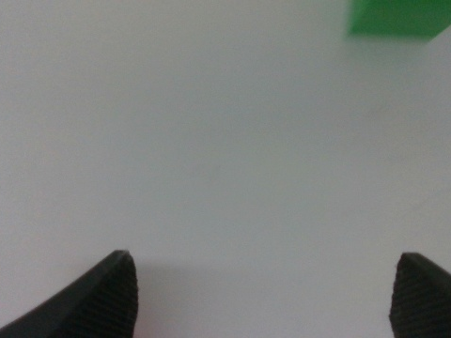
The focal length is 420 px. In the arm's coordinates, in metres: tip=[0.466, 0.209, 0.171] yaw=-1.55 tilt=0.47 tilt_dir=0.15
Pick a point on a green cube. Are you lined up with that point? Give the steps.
Green cube: pixel (408, 20)
Going straight down, the gripper lands at: (266, 249)
Offset right in the picture ≈ 0.079 m
Offset up in the picture ≈ 0.129 m
Picture right, in the arm's axes = (cos(yaw), sin(yaw)) = (cos(-1.55), sin(-1.55)) = (0.021, -1.000)
Picture up, in the arm's axes = (-sin(yaw), cos(yaw)) = (1.000, 0.021)
Move = offset right × picture right + offset up × picture up = 0.079 × (0.021, -1.000) + 0.129 × (1.000, 0.021) = (0.131, -0.076) m
New position = tip + move = (0.466, 0.209) + (0.131, -0.076) = (0.597, 0.133) m
Length of the move = √(0.131² + (-0.076)²) = 0.151 m
Lined up (within 0.02 m)? 0.151 ≥ 0.02, so no
